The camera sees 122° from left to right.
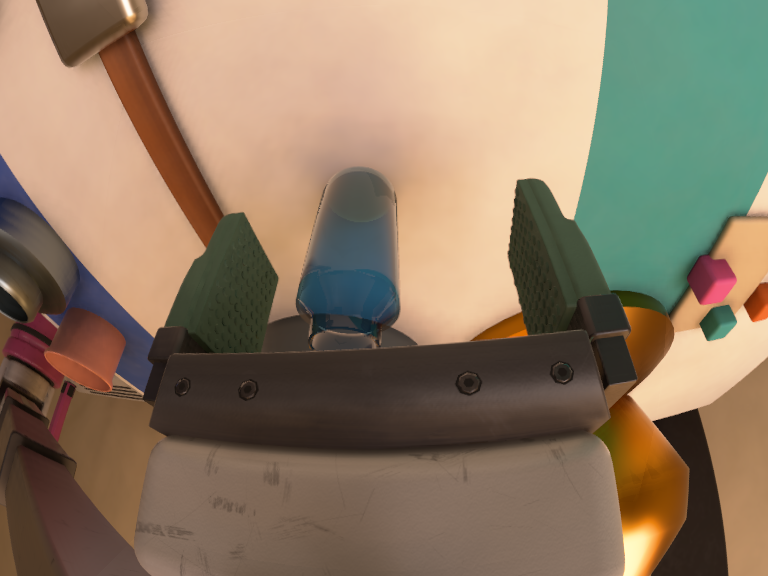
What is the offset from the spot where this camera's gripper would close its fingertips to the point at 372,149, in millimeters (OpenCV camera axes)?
(-5, -45, 30)

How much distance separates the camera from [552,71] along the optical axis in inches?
4.86

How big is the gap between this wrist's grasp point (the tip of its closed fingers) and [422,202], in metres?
0.063

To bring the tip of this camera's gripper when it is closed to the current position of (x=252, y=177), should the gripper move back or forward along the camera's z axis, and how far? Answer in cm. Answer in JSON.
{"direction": "forward", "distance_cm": 4.2}

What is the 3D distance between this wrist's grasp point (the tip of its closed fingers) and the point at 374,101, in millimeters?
61

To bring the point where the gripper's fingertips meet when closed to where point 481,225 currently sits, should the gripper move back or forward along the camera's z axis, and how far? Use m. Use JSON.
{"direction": "forward", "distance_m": 0.065}

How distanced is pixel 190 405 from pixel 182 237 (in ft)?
0.566

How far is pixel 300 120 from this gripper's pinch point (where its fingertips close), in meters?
0.069

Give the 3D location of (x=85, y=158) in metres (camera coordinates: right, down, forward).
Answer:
(-0.176, -0.076, 0.151)

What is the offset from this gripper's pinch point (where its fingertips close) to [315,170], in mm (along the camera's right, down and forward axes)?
(-33, -38, 40)

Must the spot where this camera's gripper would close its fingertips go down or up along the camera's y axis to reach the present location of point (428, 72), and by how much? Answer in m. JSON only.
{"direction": "up", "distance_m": 0.069}

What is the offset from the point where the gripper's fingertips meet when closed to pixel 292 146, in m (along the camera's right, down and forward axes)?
(-0.043, -0.047, 0.029)

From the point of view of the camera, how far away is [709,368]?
37.3 centimetres

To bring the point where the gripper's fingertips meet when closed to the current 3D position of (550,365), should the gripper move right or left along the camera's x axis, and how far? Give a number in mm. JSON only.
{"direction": "right", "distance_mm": 32}

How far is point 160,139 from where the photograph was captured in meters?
0.141

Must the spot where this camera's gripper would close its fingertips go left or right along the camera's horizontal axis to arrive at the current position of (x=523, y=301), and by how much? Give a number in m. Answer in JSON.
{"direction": "right", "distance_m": 0.049}

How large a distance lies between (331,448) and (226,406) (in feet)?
0.077

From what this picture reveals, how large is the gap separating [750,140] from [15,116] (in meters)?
0.448

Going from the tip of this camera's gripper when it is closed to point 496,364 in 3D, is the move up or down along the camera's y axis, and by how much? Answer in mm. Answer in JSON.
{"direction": "down", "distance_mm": 34}

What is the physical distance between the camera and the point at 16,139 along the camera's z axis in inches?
5.10
